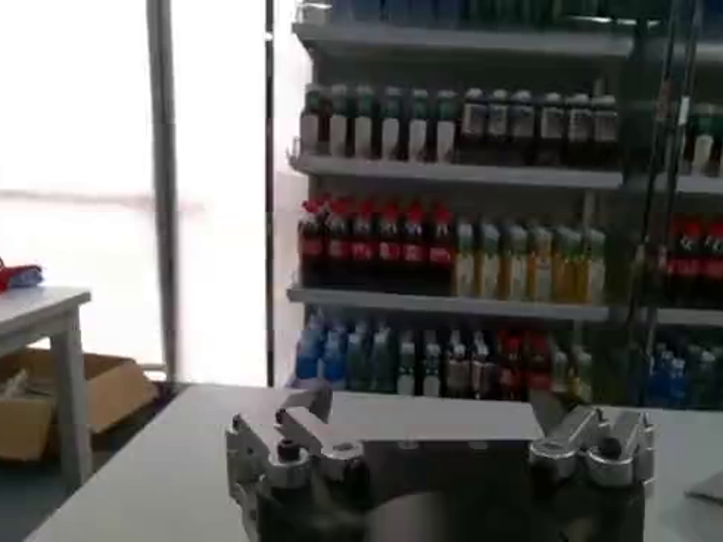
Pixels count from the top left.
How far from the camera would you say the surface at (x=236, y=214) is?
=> The camera is 2.05 metres from the surface at (x=236, y=214).
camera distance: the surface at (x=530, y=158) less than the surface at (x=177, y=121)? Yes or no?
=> Yes.
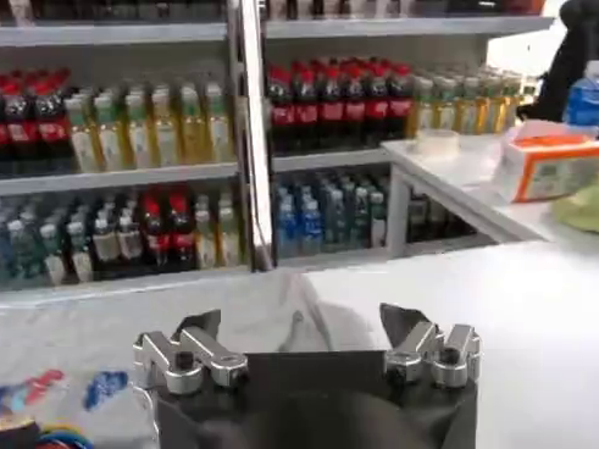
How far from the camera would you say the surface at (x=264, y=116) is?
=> The camera is 1.02 metres from the surface at (x=264, y=116).
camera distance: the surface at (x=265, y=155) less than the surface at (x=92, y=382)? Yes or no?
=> No.
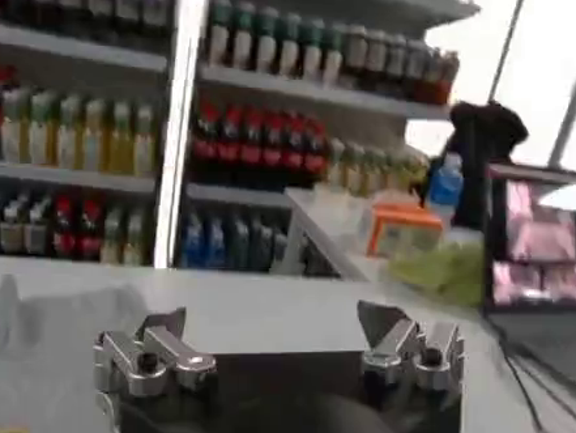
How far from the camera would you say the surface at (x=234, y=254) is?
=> The camera is 1.40 metres from the surface at (x=234, y=254).
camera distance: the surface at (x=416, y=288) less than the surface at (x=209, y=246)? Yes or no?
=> Yes.
